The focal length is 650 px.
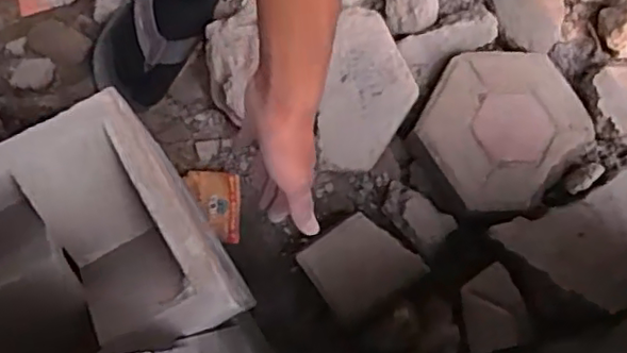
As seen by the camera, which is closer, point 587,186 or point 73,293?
point 73,293

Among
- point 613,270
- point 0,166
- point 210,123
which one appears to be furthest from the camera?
point 210,123

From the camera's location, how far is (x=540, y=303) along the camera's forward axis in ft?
2.432

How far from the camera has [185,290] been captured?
1.609ft

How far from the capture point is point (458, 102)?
0.774 meters

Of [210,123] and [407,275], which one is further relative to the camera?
[210,123]

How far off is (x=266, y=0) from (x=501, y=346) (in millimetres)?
513

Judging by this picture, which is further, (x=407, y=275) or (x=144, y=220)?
(x=407, y=275)

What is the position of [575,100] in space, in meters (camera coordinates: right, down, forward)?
(0.321, -0.093, 0.787)

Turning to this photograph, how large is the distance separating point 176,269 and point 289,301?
28.6 centimetres

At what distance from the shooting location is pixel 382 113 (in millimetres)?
756

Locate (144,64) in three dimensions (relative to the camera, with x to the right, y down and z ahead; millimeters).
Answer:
(-211, -140, 816)

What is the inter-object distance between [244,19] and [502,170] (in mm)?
352

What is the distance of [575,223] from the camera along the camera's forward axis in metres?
0.741

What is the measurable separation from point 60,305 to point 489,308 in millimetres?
460

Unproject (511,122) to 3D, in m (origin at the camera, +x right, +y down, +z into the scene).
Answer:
(0.235, -0.064, 0.765)

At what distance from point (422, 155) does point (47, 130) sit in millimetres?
445

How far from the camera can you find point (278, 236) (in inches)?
31.36

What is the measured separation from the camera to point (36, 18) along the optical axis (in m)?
0.896

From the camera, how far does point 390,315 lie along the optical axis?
2.416 ft

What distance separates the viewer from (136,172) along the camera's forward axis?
50.4 centimetres

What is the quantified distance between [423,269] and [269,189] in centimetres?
24.5

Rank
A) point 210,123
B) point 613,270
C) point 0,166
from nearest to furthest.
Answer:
point 0,166, point 613,270, point 210,123
